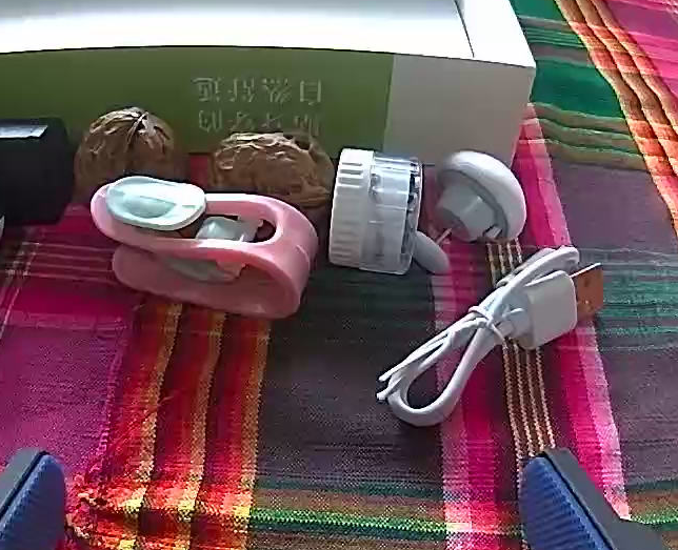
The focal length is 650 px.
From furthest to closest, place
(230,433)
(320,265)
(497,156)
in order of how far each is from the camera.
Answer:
(497,156) > (320,265) > (230,433)

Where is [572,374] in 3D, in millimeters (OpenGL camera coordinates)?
(53, -22, -139)

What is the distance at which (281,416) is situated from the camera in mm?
128

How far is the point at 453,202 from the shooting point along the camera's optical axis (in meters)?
0.151

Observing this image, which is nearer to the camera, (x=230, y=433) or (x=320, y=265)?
(x=230, y=433)

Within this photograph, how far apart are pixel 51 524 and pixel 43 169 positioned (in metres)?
0.092

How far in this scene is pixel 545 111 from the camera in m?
0.205

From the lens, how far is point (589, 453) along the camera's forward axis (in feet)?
0.410

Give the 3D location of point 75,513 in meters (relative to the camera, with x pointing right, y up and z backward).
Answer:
(-0.050, -0.046, -0.110)

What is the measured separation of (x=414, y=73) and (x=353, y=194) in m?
0.041

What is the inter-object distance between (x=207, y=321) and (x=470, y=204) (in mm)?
66

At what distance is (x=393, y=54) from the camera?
0.155 metres

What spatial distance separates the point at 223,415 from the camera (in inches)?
5.02

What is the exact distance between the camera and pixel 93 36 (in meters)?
0.227

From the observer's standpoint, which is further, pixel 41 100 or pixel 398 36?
pixel 398 36

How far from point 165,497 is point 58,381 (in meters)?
0.038

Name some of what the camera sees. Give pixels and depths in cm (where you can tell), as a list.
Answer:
- open green-and-white box (459, 86): 16.1 cm
- white cable (486, 332)

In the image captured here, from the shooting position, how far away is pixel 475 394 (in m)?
0.134
